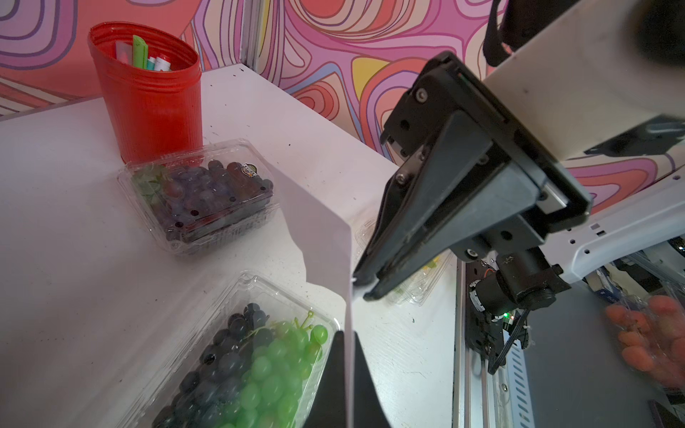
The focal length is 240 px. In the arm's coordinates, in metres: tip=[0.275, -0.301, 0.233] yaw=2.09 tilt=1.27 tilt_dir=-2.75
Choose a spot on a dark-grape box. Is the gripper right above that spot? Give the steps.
Dark-grape box: at (199, 199)
Where the gripper would land: (270, 408)
Error right in the picture ≈ -0.124 m
Error up in the picture ≈ 0.178 m
Picture right, in the arm's axes = (cos(yaw), sin(yaw)) = (cos(2.09), sin(2.09)) = (-0.496, 0.868)
Picture up, in the arm's axes = (-sin(yaw), cos(yaw)) = (-0.868, -0.496)
Move = error right × picture right + error up × picture up = -0.124 × (-0.496, 0.868) + 0.178 × (-0.868, -0.496) = (-0.093, -0.196) m
New position = tip + move = (0.275, -0.301) + (-0.093, -0.196) = (0.182, -0.497) m
Distance to move = √((-0.093)² + (-0.196)²) = 0.217 m
Lined up (within 0.02 m)? 0.217 ≥ 0.02, so no
